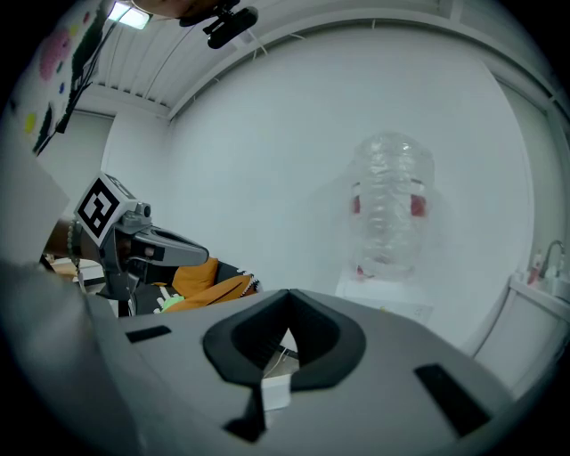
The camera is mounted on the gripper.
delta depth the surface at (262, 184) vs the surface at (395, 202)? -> roughly 497 mm
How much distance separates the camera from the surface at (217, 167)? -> roughly 1006 mm
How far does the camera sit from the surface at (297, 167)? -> roughly 696 mm
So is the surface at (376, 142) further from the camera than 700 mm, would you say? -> no
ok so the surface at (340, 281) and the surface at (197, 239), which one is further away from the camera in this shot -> the surface at (197, 239)
